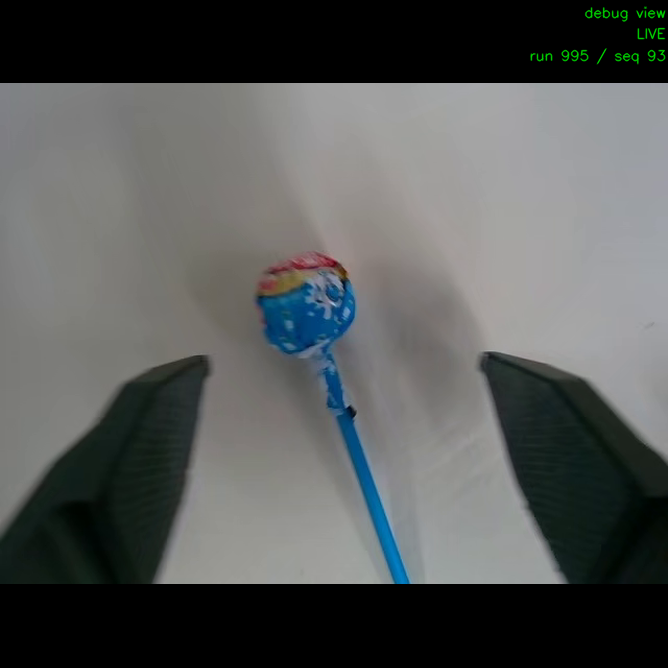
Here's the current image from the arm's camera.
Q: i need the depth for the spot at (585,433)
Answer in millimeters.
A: 65mm
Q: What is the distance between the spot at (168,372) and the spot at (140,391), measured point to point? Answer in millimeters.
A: 10mm
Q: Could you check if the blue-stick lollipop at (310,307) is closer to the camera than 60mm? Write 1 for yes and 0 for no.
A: 0
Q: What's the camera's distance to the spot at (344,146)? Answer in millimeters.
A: 117mm
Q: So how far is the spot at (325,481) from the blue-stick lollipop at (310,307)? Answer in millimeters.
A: 49mm
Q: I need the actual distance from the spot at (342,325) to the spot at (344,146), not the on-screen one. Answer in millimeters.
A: 55mm
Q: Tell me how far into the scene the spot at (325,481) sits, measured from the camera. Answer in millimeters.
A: 113mm
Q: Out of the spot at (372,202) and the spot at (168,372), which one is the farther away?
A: the spot at (372,202)
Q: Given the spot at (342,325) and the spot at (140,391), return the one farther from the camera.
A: the spot at (342,325)
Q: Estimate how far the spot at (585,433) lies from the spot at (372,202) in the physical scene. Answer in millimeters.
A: 79mm
